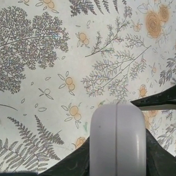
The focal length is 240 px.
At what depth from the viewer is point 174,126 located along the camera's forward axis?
431 millimetres

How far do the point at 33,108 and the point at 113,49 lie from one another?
14.3 cm

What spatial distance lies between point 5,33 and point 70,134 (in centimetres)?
13.2

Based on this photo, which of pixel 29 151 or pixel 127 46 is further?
pixel 127 46

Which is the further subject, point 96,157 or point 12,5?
point 12,5

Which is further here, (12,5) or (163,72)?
(163,72)

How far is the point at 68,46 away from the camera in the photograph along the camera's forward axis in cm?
30.3

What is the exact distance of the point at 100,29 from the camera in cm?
33.4

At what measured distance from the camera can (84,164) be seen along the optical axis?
3.48 inches

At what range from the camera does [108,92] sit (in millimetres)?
336

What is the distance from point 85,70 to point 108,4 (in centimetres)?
10.5

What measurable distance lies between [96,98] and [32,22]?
0.12 meters

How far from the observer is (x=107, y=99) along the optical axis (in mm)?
335

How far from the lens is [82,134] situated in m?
0.31

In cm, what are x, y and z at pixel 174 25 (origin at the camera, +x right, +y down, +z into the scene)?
(16.3, -11.8, 44.2)

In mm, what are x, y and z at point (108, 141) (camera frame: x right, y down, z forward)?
(6, 15, 66)

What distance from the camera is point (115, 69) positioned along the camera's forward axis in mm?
347
